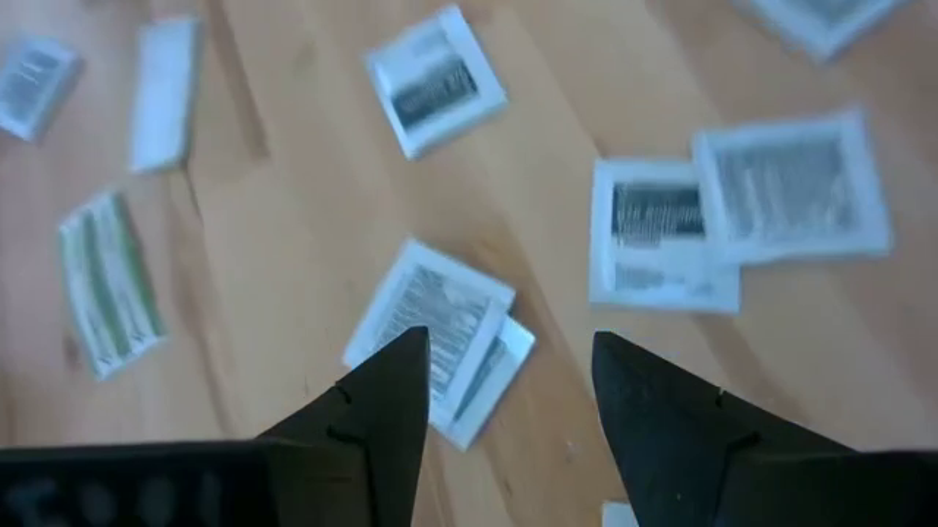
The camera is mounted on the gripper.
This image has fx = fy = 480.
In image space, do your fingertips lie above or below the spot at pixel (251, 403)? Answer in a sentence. In the camera image, the fingertips are above the spot at pixel (251, 403).
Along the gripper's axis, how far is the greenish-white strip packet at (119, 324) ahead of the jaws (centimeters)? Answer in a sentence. Measured along the approach axis, the fingertips are short of the greenish-white strip packet at (119, 324) by 10.2cm.
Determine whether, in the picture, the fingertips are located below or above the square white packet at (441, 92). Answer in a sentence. In the picture, the fingertips are below the square white packet at (441, 92).
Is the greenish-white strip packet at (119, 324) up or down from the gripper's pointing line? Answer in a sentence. In the end effector's frame, pointing straight at the greenish-white strip packet at (119, 324) requires the gripper to move down.
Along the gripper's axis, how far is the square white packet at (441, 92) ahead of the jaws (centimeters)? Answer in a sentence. Measured along the approach axis, the fingertips are short of the square white packet at (441, 92) by 12.4cm.
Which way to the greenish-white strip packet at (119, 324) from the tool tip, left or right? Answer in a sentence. With the gripper as reference, the greenish-white strip packet at (119, 324) sits to the left.
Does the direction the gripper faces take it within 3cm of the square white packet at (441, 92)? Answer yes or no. no
